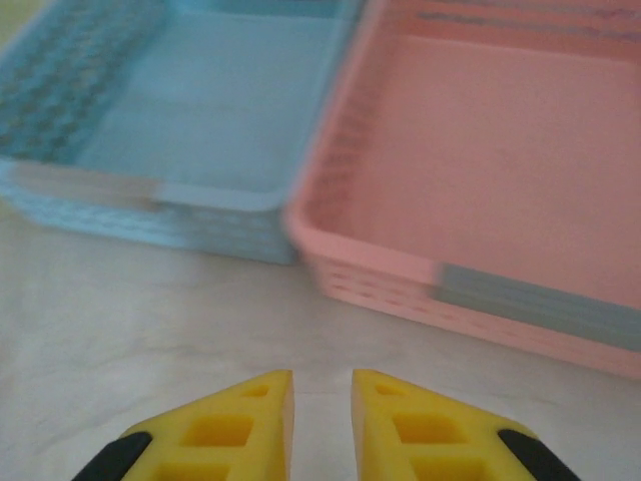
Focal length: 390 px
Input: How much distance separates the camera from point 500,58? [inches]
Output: 13.0 in.
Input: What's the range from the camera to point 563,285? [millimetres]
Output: 228 mm.
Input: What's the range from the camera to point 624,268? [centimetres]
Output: 23.0 cm.
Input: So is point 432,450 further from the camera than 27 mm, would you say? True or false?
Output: True.
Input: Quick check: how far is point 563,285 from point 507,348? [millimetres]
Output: 53 mm.
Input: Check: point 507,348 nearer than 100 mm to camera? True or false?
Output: False.
